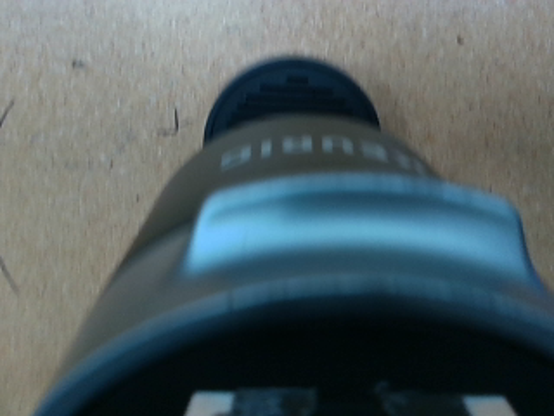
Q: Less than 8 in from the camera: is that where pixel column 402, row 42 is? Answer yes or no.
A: No
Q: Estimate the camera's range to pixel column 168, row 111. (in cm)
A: 37.3 cm
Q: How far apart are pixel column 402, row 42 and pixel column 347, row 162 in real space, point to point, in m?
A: 0.256 m
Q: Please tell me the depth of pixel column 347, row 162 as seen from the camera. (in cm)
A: 13.0 cm
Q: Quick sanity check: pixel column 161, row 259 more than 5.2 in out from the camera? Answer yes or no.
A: No
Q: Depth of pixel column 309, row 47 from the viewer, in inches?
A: 14.1 in
